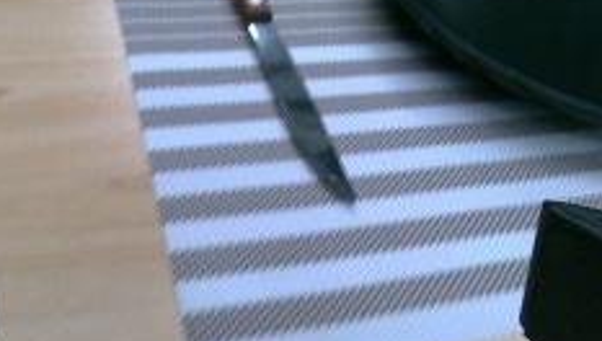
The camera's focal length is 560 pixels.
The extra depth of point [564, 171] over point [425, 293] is 5.9cm.
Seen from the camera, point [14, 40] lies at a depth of 23.6cm.
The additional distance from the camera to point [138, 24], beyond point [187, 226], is 6.6cm.
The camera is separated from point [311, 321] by 18.4cm.
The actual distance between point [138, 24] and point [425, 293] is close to 17.5cm.
